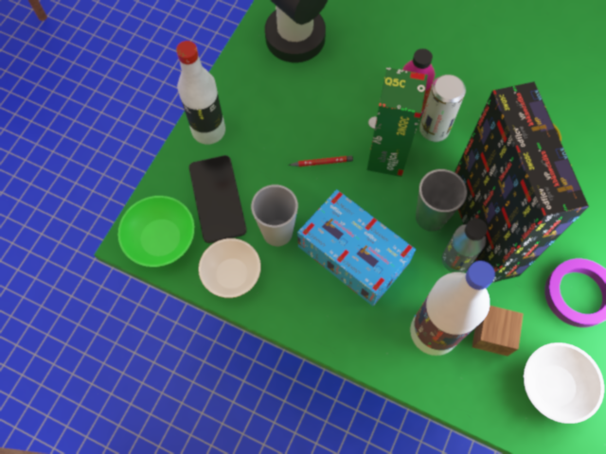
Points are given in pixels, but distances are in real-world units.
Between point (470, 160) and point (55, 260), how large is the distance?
3.980 feet

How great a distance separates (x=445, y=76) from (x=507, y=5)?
0.332 meters

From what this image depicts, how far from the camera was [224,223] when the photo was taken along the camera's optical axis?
1.098 m

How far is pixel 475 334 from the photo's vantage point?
3.355 feet

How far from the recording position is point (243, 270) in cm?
107.2

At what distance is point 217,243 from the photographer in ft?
3.465

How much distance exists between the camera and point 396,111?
0.952m

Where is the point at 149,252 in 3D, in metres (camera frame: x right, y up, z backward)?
(-0.253, -0.041, -1.085)

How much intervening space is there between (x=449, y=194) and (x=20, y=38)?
1572 mm

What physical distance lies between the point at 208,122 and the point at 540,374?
0.661 metres

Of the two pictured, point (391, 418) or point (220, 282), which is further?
point (391, 418)

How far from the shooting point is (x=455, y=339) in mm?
912

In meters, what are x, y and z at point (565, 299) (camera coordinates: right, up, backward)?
(0.421, -0.116, -1.056)

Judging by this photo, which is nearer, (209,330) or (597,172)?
(597,172)

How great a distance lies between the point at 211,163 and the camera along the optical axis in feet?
3.740

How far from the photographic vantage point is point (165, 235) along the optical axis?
3.595ft

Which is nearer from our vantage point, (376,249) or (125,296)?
(376,249)
